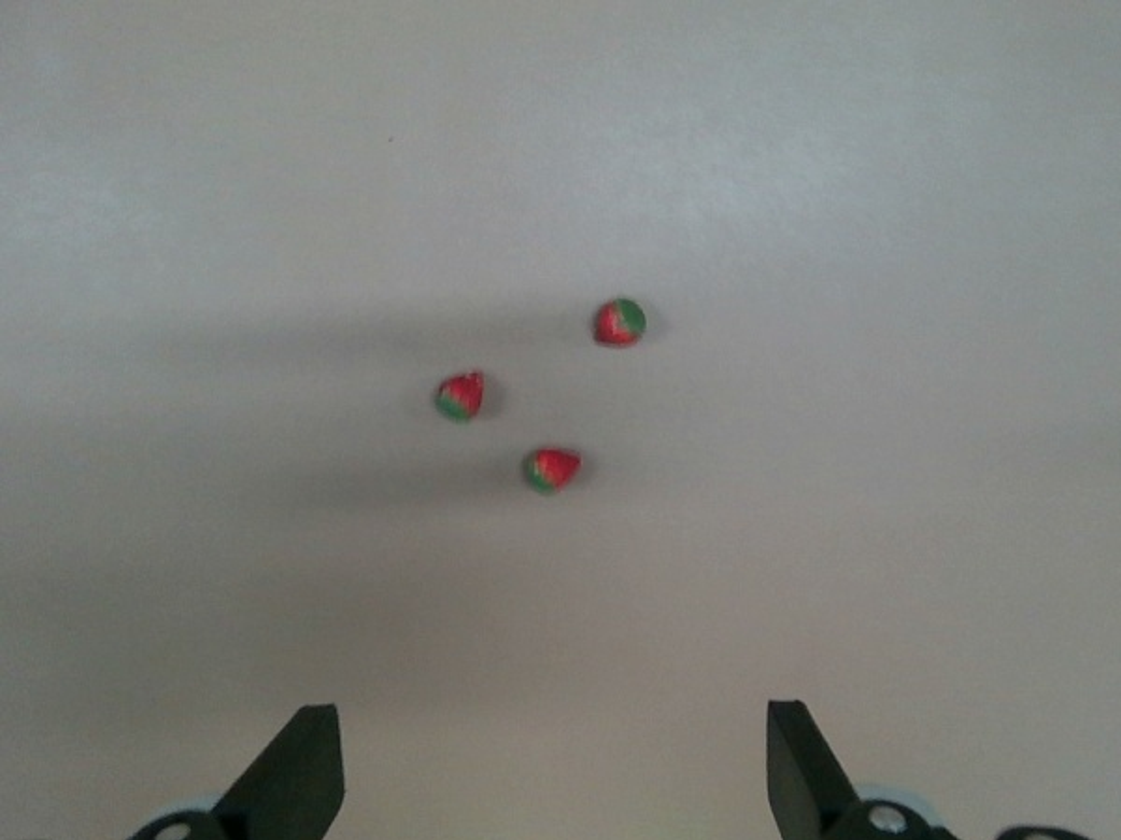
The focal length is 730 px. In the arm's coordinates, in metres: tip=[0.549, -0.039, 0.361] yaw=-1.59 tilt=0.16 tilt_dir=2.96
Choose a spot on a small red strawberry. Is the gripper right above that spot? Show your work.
Small red strawberry: pixel (550, 467)
Going straight down, the gripper lands at: (594, 396)
Error right in the picture ≈ -0.032 m
Error up in the picture ≈ -0.048 m
Picture right, in the arm's axes = (cos(yaw), sin(yaw)) = (cos(-1.59), sin(-1.59)) = (-0.019, -1.000)
Picture up, in the arm's axes = (-sin(yaw), cos(yaw)) = (1.000, -0.019)
Move = error right · picture right + error up · picture up = -0.032 · (-0.019, -1.000) + (-0.048) · (1.000, -0.019) = (-0.047, 0.033) m
Goal = tip + move = (0.549, -0.039) + (-0.047, 0.033) = (0.502, -0.006) m
Length of the move = √((-0.047)² + 0.033²) = 0.057 m
Lined up (within 0.02 m)? 0.057 ≥ 0.02, so no
